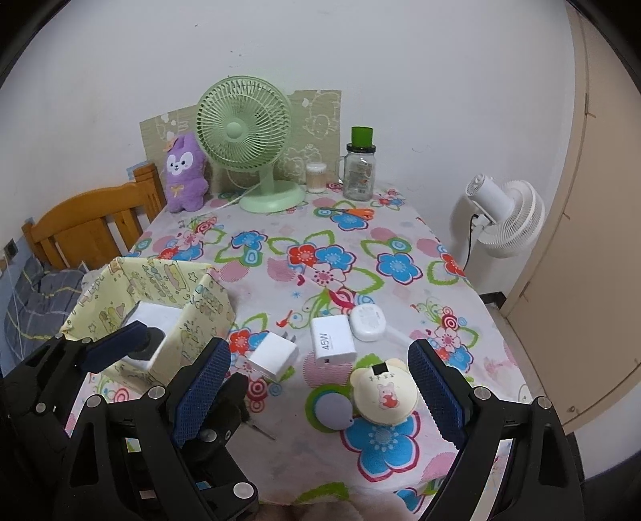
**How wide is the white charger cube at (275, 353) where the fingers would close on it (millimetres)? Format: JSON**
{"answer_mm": 43}

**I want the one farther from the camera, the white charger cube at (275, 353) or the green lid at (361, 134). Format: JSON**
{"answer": "green lid"}

